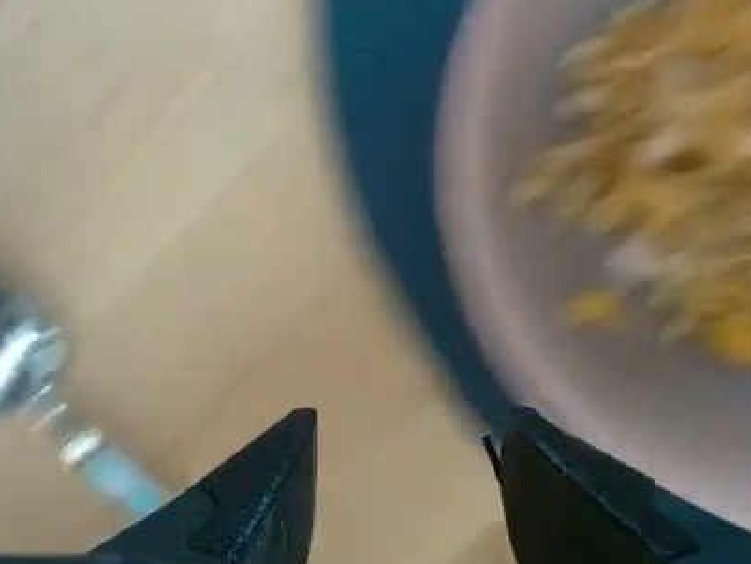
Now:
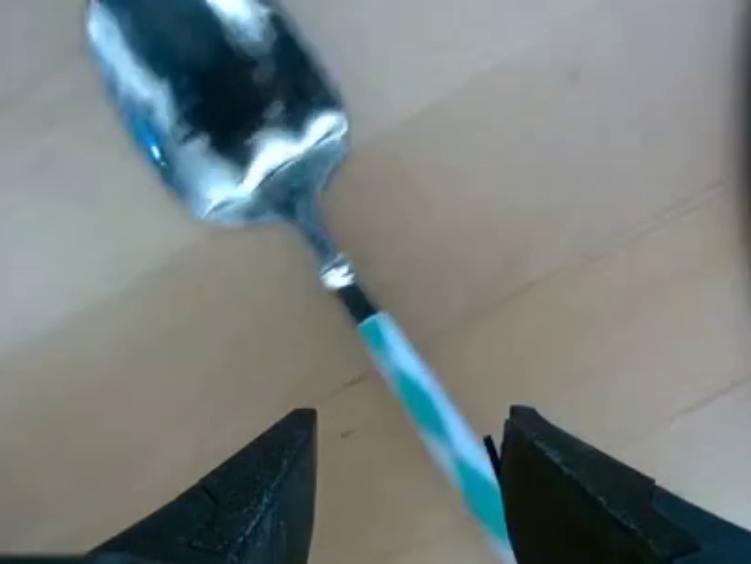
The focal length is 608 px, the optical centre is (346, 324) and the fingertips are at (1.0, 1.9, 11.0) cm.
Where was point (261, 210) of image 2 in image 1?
[8, 401]
